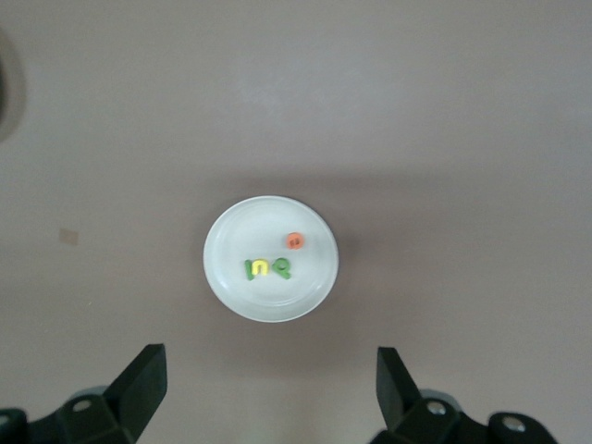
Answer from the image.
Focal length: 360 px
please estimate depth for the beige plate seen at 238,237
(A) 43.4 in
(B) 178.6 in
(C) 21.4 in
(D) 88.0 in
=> C
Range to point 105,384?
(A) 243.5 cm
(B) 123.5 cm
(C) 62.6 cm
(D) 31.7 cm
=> C
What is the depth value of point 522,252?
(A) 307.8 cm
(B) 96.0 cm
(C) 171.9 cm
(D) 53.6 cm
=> D
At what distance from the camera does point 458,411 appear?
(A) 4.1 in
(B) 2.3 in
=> A
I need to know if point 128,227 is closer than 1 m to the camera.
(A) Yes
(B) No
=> A
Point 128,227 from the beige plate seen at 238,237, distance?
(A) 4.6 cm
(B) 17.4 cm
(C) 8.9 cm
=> B
